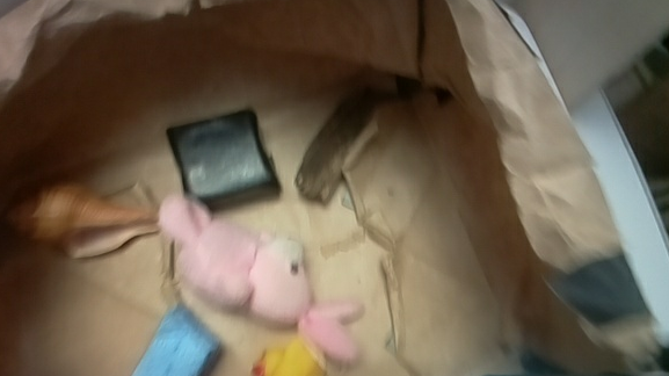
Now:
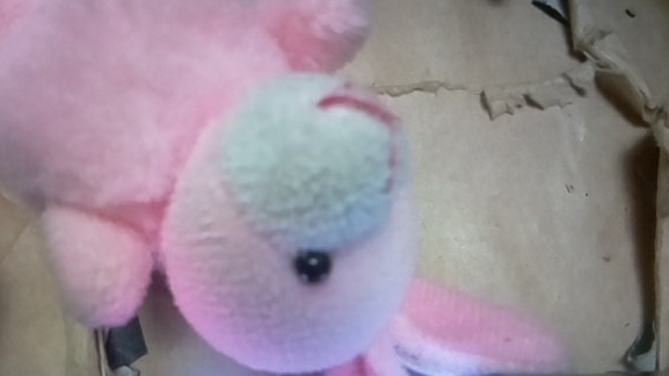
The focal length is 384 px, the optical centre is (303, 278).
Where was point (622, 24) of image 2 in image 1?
[384, 201]
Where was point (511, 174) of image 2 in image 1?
[333, 279]
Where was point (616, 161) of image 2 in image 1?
[378, 266]
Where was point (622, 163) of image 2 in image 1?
[381, 266]
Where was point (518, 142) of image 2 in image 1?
[335, 266]
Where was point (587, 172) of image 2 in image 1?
[365, 273]
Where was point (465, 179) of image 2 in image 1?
[315, 283]
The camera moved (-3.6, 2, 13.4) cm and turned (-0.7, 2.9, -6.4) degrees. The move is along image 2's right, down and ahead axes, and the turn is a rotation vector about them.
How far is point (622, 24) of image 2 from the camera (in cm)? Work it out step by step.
Match in image 1: (384, 201)
Lens distortion: too large to triangulate
Estimated depth ~ 7.9 cm
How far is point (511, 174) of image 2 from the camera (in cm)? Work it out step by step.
Match in image 1: (333, 279)
Lens distortion: small
Without the rotation = (333, 279) rotated by (0.7, -2.9, 6.4) degrees = (314, 277)
Parallax in x = 314 - 511 = -197 px
Pixels from centre = 314 - 303 = 11 px
Depth = (focal length * move right - pixels from centre * move ahead) / parallax = (384 * (-3.6) - 11 * 13.4) / (-197) = (-1382.4 - 147.4) / (-197) = -1529.8 / (-197) = 7.8 cm
